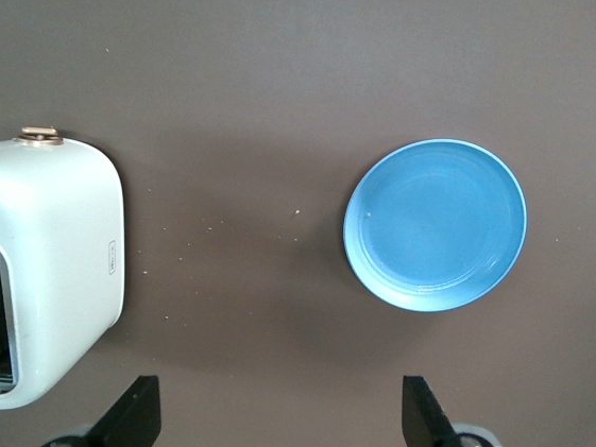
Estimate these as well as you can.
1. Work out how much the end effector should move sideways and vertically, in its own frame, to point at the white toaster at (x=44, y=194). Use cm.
Left 20.2 cm and up 7.4 cm.
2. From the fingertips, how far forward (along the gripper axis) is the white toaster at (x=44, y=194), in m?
0.170 m.
